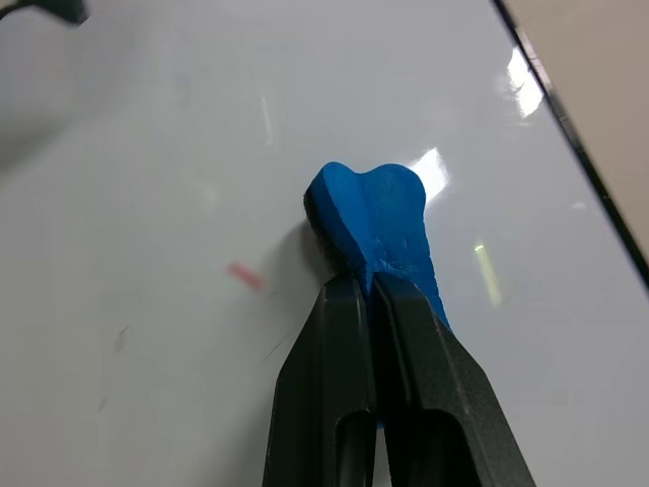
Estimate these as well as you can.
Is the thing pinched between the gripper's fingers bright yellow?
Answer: No, the thing held by the gripper is blue.
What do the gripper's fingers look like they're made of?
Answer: They look like they're made of dark, hard plastic.
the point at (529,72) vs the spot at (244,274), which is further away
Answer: the point at (529,72)
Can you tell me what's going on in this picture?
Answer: A black gripper is holding a blue, block-like object with a wavy end against a glossy white surface that has a few small coloured marks on it.
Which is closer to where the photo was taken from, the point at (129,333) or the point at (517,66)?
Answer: the point at (129,333)
